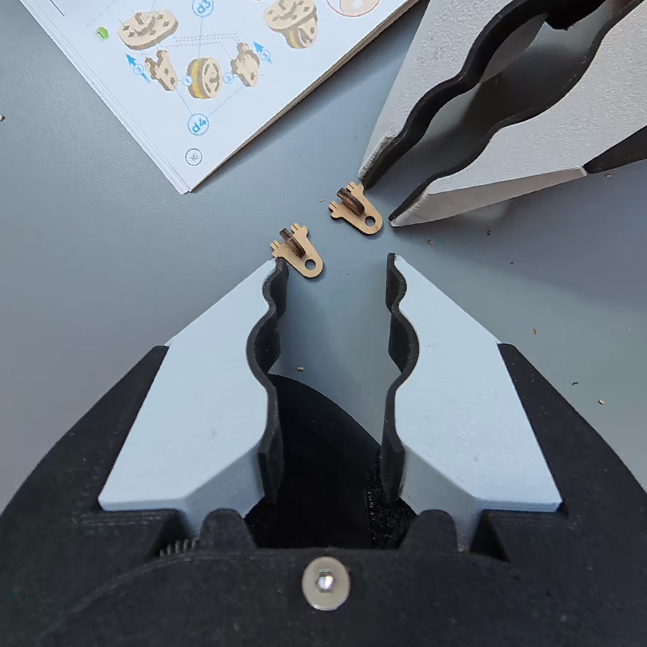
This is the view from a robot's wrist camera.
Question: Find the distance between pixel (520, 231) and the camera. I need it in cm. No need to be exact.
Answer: 16 cm

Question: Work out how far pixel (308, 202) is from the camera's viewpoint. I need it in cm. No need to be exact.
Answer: 15 cm

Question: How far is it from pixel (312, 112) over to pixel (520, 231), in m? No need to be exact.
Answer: 0.09 m

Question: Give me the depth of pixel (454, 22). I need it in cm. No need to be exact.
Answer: 11 cm

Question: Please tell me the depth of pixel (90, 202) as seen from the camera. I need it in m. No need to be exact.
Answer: 0.15 m

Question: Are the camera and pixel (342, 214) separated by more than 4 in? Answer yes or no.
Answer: yes

